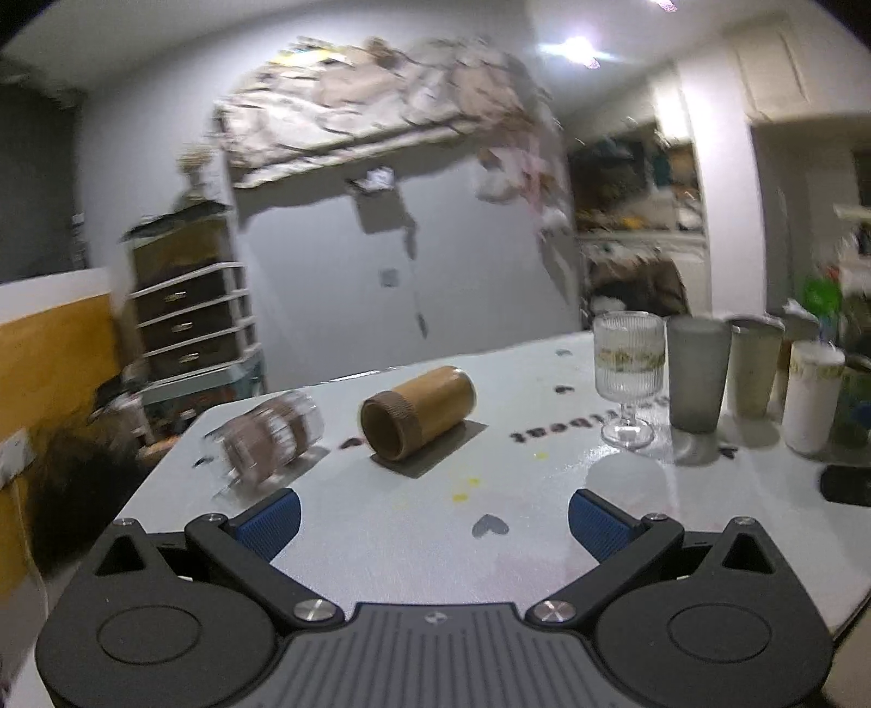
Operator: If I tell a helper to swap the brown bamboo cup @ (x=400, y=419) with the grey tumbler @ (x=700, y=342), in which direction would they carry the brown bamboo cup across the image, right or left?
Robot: right
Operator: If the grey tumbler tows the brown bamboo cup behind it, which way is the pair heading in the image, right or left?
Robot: right
